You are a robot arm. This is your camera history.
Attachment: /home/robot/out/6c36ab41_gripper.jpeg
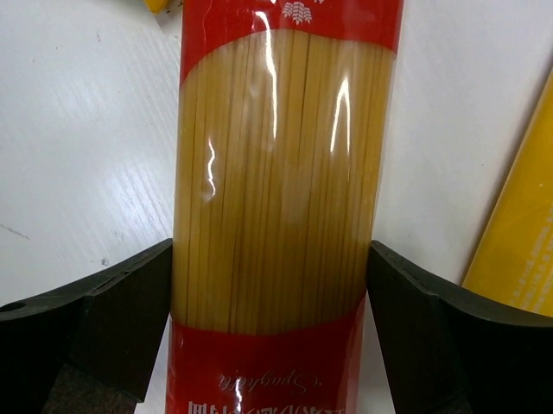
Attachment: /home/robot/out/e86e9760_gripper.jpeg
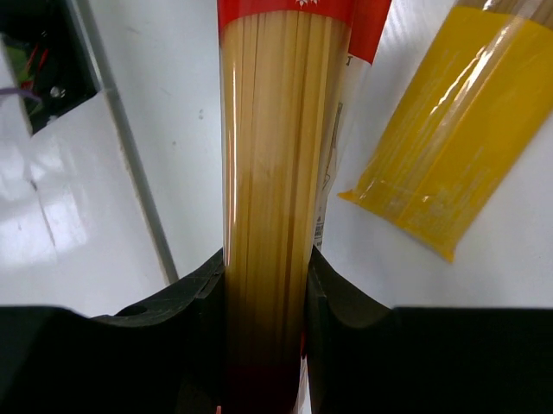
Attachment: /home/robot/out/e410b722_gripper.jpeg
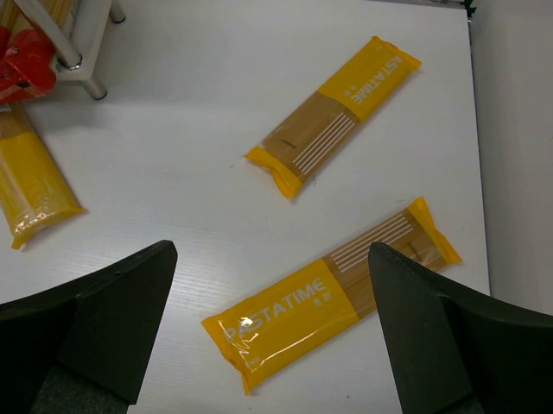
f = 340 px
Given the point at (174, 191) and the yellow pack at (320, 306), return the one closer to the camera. yellow pack at (320, 306)
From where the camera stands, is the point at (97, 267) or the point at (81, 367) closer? point at (81, 367)
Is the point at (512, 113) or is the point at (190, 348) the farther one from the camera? point at (512, 113)
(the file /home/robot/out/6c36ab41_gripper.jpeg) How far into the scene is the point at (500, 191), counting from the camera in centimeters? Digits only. 14.6
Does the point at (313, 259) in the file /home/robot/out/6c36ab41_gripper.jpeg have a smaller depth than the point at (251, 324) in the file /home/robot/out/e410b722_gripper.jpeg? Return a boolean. True
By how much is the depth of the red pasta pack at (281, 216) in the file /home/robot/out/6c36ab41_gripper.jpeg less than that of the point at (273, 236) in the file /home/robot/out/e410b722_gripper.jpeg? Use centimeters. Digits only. 32.9
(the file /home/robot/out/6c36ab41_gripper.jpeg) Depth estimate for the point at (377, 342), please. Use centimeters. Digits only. 15.5
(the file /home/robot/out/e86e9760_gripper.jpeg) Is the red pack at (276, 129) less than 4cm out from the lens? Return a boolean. False
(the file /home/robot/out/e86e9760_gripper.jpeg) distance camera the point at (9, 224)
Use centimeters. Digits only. 42.3
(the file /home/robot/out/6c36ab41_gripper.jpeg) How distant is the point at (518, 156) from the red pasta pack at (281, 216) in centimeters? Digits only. 10.5
